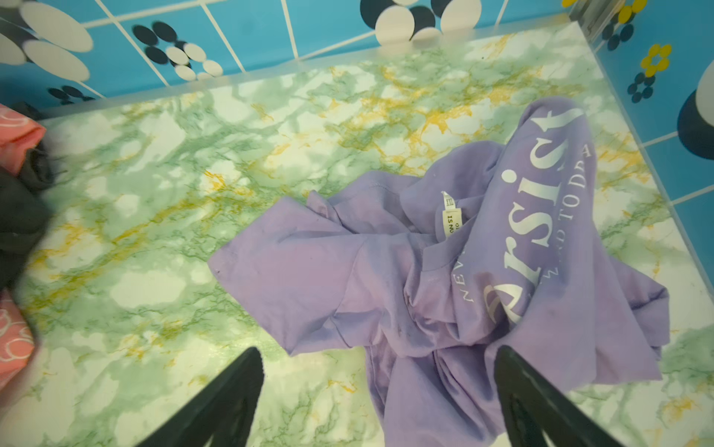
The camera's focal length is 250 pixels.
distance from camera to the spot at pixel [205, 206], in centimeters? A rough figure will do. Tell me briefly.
In camera coordinates, the spot at pixel [205, 206] has a depth of 29cm.

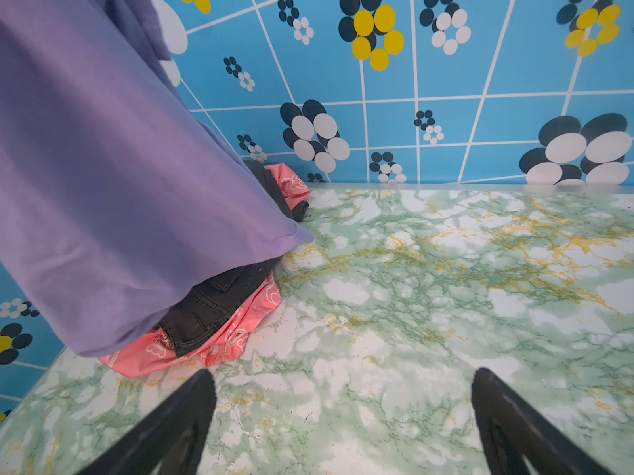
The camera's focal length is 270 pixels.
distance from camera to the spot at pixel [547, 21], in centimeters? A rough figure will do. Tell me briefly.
In camera coordinates, the spot at pixel [547, 21] has a depth of 32cm.

